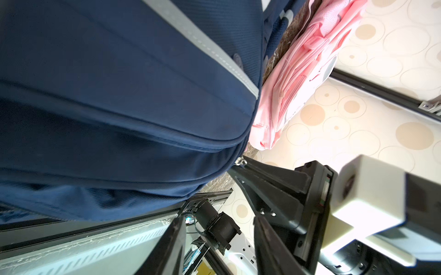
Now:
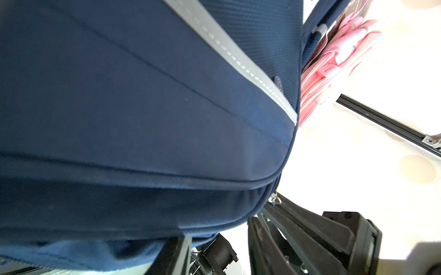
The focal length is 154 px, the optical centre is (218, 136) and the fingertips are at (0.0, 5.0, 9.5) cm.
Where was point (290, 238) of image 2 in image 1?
[257, 190]
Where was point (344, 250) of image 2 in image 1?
[302, 190]
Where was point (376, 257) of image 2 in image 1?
[330, 192]
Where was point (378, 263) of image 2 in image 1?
[331, 196]
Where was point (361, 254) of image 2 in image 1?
[316, 192]
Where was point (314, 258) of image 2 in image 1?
[277, 200]
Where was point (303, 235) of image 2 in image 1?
[267, 186]
